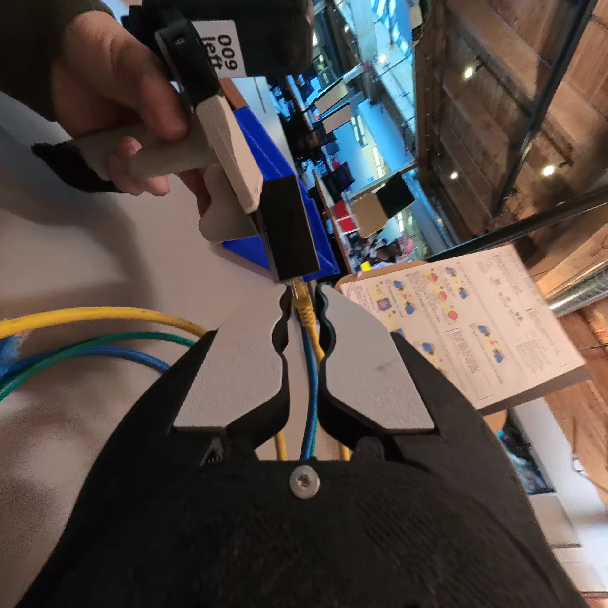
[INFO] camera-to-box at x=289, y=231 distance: 5.2 in.
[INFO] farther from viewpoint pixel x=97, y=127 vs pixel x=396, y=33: Pixel x=396, y=33.
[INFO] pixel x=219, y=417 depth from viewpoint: 2.6 in.
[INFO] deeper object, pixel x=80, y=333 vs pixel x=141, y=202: Pixel x=141, y=202.
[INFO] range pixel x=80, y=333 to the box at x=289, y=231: 6.1 in.
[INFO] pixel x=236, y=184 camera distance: 4.7 in.
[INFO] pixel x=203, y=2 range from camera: 6.2 in.
